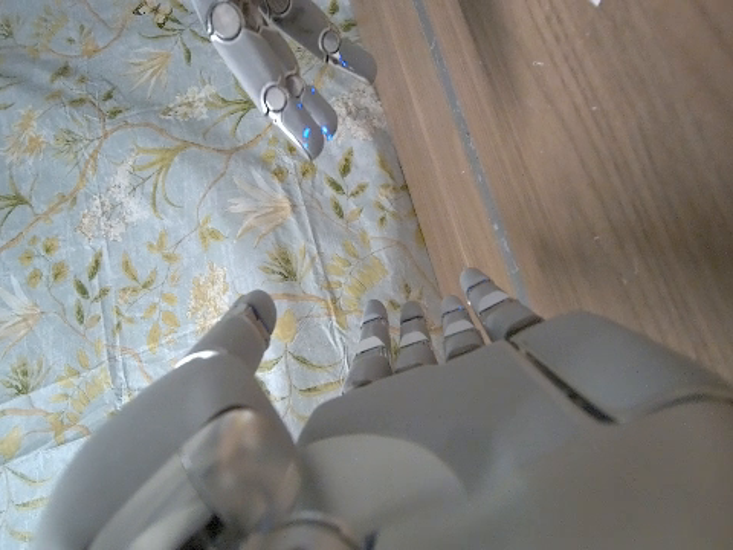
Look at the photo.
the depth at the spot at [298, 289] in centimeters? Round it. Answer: I'd say 48 centimeters.
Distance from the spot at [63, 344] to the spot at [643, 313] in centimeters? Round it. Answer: Looks like 69 centimeters.
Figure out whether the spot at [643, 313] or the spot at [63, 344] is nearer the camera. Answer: The spot at [643, 313] is in front.
